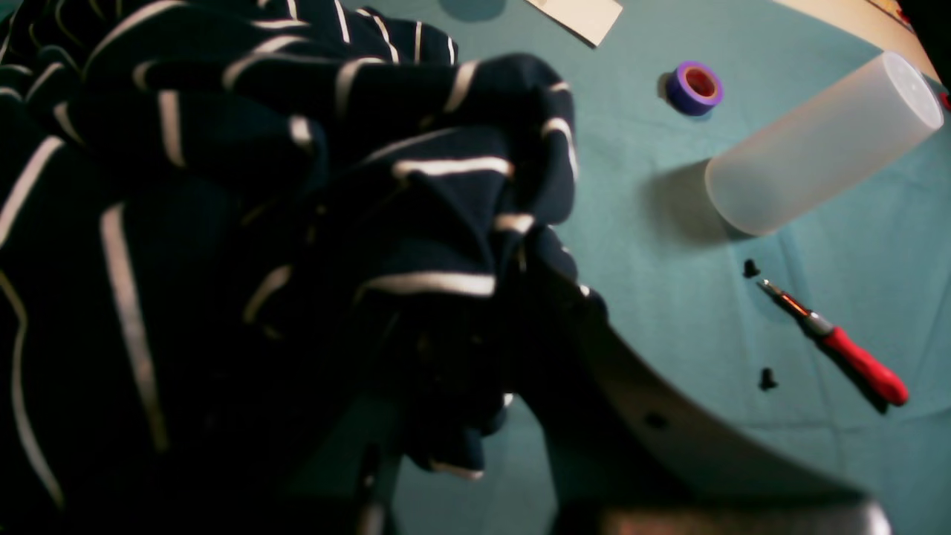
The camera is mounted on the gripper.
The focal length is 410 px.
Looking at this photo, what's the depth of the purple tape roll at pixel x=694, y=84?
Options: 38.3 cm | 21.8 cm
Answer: 38.3 cm
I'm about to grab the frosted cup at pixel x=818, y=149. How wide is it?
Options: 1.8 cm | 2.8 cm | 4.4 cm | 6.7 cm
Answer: 6.7 cm
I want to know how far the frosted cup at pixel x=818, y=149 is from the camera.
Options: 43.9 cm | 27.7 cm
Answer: 27.7 cm
